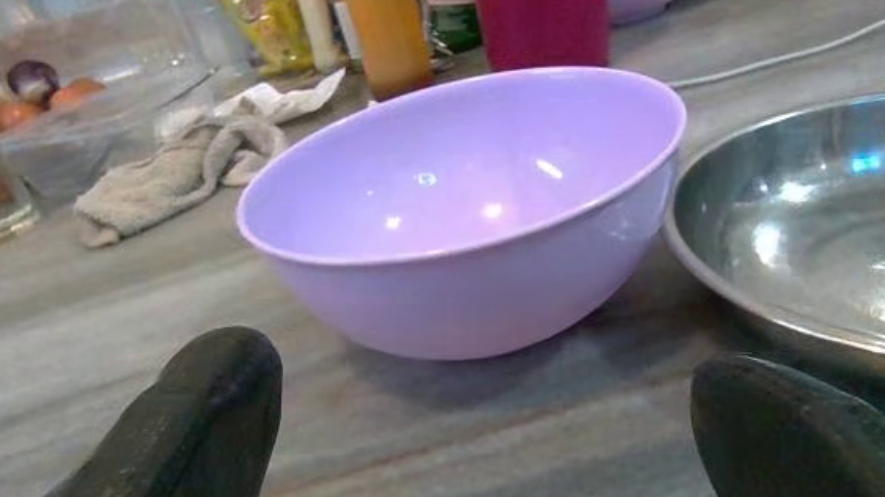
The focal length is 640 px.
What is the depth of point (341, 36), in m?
0.625
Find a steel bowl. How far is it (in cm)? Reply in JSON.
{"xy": [811, 217], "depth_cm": 22.4}
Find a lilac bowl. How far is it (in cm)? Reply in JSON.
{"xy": [458, 219], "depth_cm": 26.1}
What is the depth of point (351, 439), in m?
0.207
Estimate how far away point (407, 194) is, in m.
0.266
